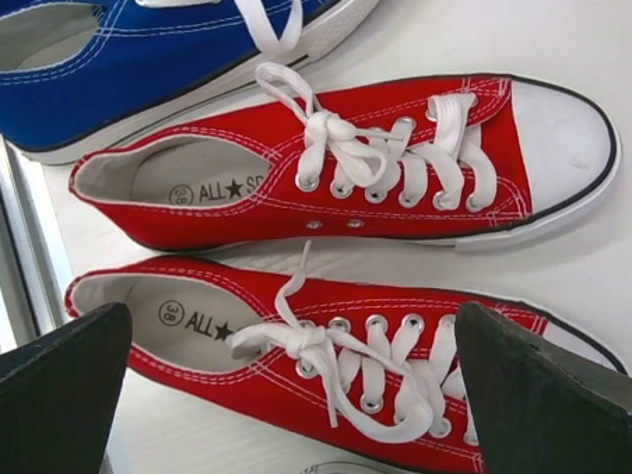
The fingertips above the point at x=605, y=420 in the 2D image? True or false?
true
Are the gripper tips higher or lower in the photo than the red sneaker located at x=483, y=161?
lower
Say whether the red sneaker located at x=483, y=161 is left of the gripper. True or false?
false
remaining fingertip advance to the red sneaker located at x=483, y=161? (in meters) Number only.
0.104
